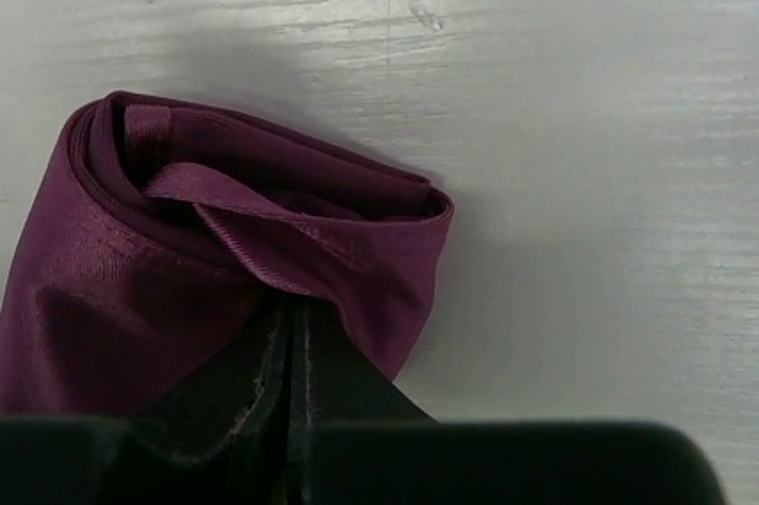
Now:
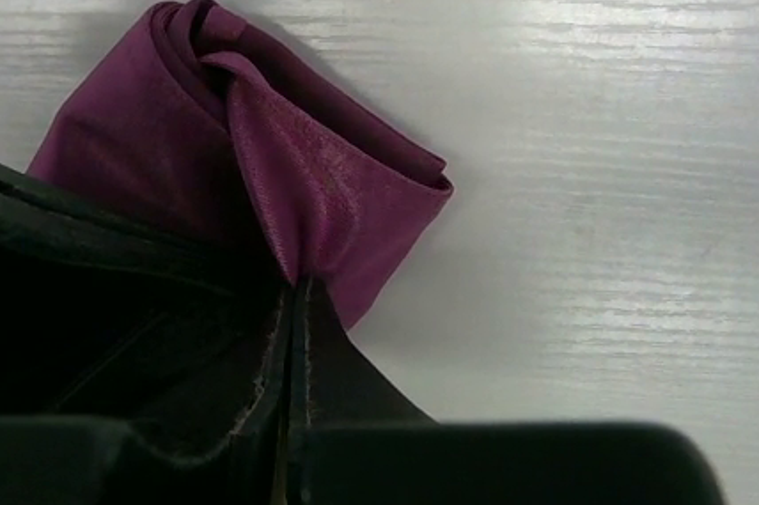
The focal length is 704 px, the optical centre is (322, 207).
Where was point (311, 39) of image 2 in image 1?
[353, 94]
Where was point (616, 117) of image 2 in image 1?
[732, 162]
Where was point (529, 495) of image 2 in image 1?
on the gripper
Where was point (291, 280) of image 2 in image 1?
moved
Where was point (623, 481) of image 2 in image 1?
on the gripper
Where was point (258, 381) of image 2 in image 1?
on the gripper
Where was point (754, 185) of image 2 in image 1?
out of view
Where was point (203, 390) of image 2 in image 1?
on the gripper
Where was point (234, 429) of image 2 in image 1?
on the gripper
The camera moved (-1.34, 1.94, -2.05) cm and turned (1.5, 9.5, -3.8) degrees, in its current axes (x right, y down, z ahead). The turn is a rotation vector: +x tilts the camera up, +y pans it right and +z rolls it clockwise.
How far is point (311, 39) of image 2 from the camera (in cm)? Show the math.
In image 1: (353, 94)
Lens distortion: small
Corrected for the turn = (353, 94) rotated by (-1.5, -9.5, 3.8) degrees = (243, 111)
Disparity in y = 111 - 39 = 72 px
Pixels from centre = 111 - 207 = -96 px
Depth = (focal length * move down - pixels from centre * move ahead) / disparity = (704 * 1.94 - (-96) * (-2.05)) / 72 = (1365.76 - 196.8) / 72 = 1168.96 / 72 = 16.2 cm
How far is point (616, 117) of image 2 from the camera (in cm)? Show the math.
In image 1: (732, 162)
Lens distortion: small
Corrected for the turn = (732, 162) rotated by (-1.5, -9.5, 3.8) degrees = (589, 205)
Disparity in y = 205 - 117 = 88 px
Pixels from centre = 205 - 207 = -2 px
Depth = (focal length * move down - pixels from centre * move ahead) / disparity = (704 * 1.94 - (-2) * (-2.05)) / 88 = (1365.76 - 4.1) / 88 = 1361.66 / 88 = 15.5 cm
